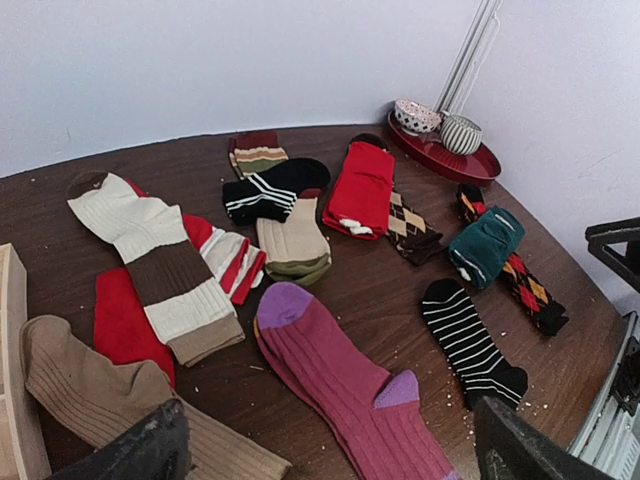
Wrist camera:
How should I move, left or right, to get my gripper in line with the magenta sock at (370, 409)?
right
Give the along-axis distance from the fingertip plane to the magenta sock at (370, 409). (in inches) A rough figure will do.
5 in
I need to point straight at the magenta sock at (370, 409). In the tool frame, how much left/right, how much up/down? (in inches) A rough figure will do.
1 in right, then 7 in down
